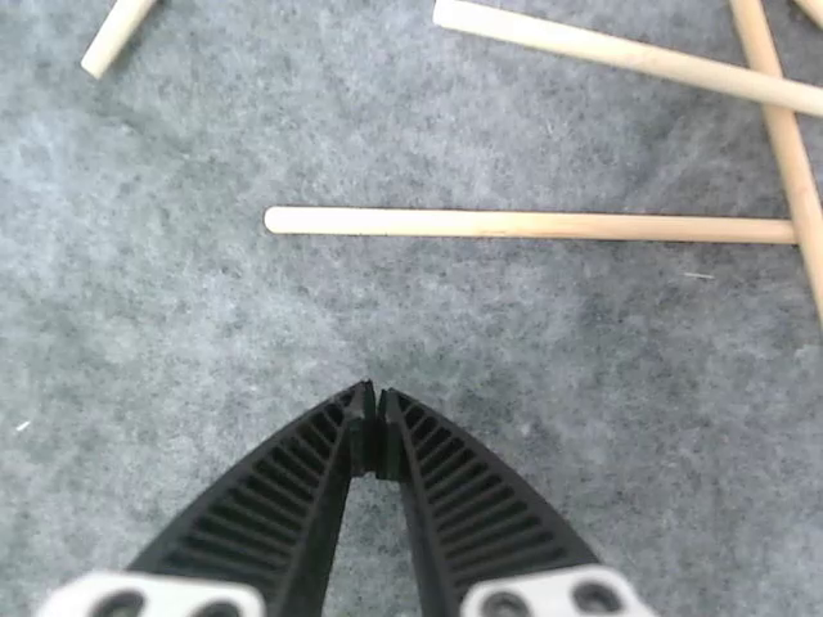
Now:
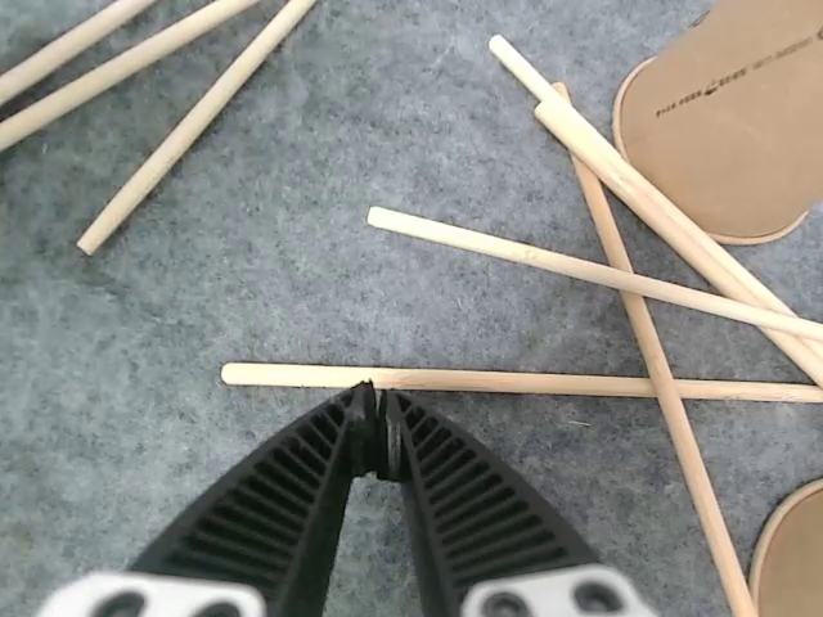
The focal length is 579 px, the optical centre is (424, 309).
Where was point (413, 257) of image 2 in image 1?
[491, 70]
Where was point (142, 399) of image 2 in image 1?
[178, 250]
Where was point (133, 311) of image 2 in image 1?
[156, 147]
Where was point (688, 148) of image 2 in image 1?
out of view
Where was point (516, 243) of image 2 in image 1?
[629, 42]
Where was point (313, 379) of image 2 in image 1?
[372, 226]
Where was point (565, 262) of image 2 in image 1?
[691, 67]
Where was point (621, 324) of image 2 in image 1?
[759, 151]
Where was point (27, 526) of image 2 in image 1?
[72, 389]
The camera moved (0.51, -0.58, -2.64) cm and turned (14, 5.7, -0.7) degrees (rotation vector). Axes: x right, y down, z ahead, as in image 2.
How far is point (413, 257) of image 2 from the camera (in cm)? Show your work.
In image 1: (491, 70)
Lens distortion: small
With the camera's turn undone = (491, 70) rotated by (-14, -5.7, 0.7) degrees = (432, 225)
Parallax in y = 225 - 257 = -32 px
Pixels from centre = 225 - 309 = -84 px
Depth = (focal length * move down - pixels from centre * move ahead) / parallax = (579 * (-0.58) - (-84) * (-2.64)) / (-32) = (-335.82 - 221.76) / (-32) = -557.58 / (-32) = 17.4 cm
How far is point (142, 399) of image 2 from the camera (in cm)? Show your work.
In image 1: (178, 250)
Lens distortion: small
With the camera's turn undone = (178, 250) rotated by (-14, -5.7, 0.7) degrees = (105, 389)
Parallax in x = 105 - 142 = -37 px
Pixels from centre = 105 - 424 = -319 px
Depth = (focal length * move right - pixels from centre * move ahead) / parallax = (579 * 0.51 - (-319) * (-2.64)) / (-37) = (295.29 - 842.16) / (-37) = -546.87 / (-37) = 14.8 cm
